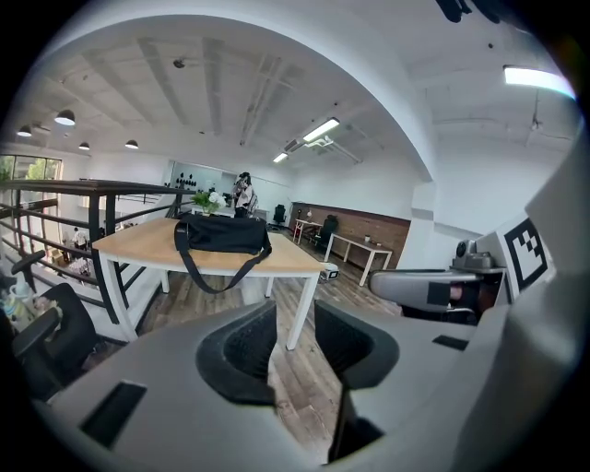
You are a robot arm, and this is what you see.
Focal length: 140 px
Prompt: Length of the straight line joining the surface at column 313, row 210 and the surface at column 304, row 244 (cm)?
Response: 145.3

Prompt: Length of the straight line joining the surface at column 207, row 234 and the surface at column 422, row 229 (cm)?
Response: 291.3

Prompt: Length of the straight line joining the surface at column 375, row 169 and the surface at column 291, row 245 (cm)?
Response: 317.9

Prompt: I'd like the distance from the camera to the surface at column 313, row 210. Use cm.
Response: 504.5

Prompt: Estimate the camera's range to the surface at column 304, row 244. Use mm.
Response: 4326

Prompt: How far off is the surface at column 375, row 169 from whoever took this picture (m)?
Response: 2.927

